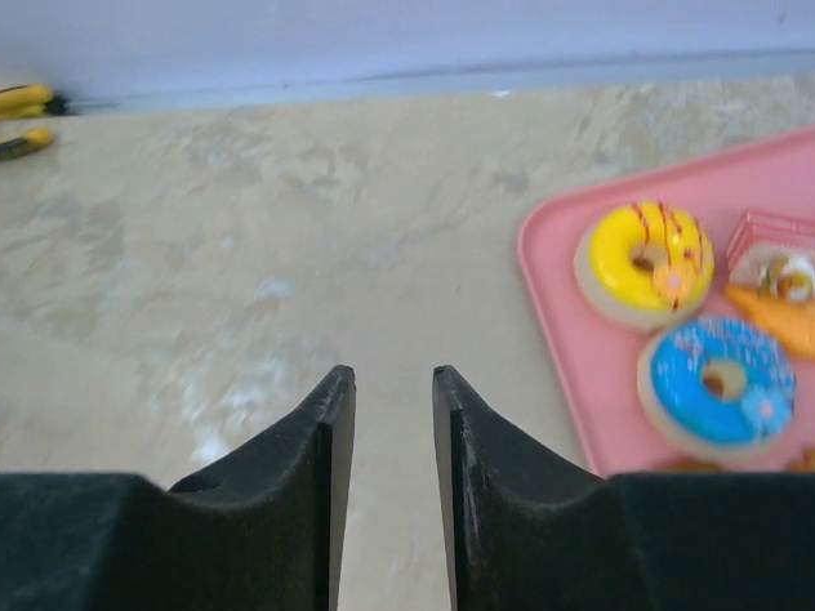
The horizontal direction the yellow doughnut at (644, 258) must move in the image to reach the pink tray at (784, 174) is right.
Considering only the image's vertical axis, the way the pink tray at (784, 174) lies from the blue doughnut at (739, 422) is up.
In the camera's frame, moving the yellow doughnut at (644, 258) to where the blue doughnut at (739, 422) is takes 0.027 meters to the right, 0.078 meters down and 0.038 meters back.
